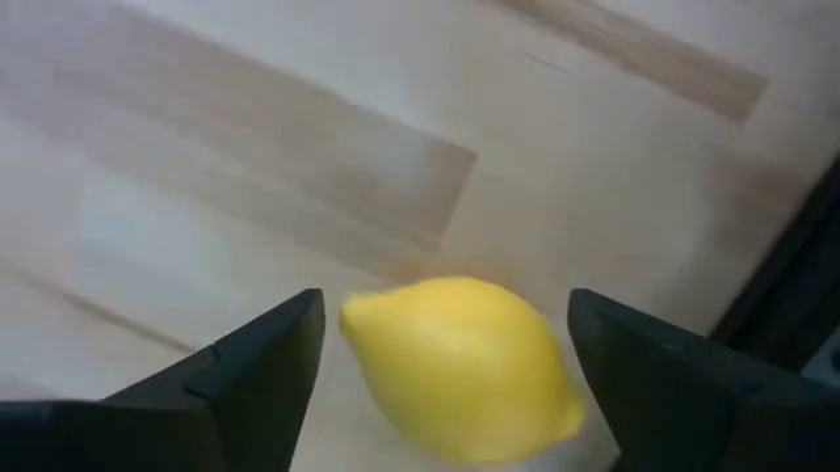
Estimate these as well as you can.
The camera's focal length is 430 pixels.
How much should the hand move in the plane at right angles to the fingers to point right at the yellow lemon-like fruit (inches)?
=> 0.1in to the left, 0.2in down.
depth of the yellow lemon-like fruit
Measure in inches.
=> Approximately 4.0in.
